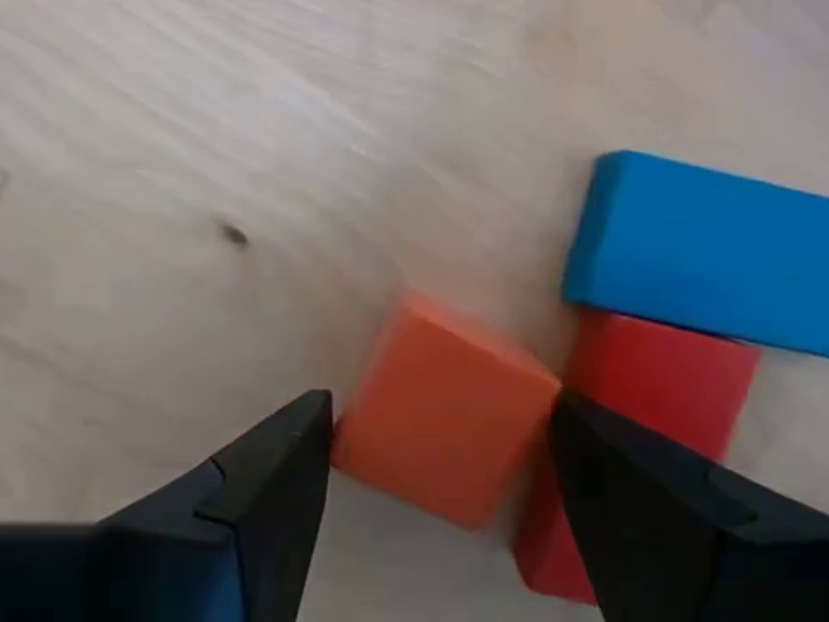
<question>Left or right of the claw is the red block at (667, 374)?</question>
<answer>right</answer>
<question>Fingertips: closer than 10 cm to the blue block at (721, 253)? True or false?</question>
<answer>true</answer>
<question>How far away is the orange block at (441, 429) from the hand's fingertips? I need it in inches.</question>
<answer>0.6 in</answer>
